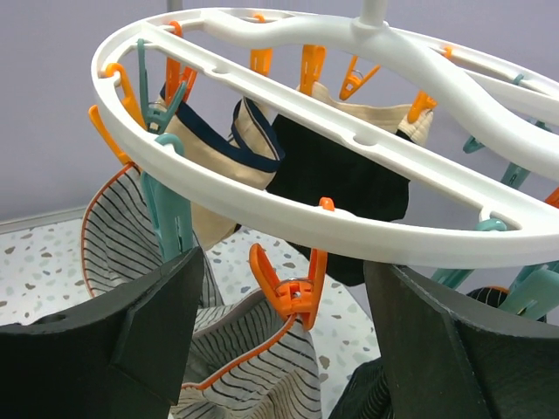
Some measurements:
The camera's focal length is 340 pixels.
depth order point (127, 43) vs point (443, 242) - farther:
point (127, 43)
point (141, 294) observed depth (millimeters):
91
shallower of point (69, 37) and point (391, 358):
point (391, 358)
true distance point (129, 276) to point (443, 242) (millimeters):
218
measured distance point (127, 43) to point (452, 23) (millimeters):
613
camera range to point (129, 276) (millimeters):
250
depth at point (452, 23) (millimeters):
618
